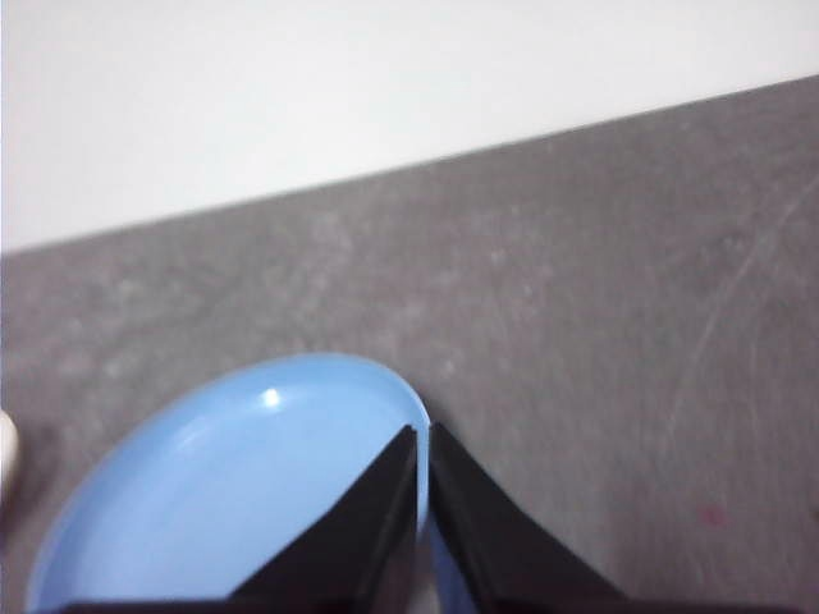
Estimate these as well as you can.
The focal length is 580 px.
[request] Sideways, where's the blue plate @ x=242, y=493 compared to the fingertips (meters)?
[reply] Left: 0.096 meters.
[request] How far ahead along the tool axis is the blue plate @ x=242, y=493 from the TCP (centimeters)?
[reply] About 15.0 centimeters.
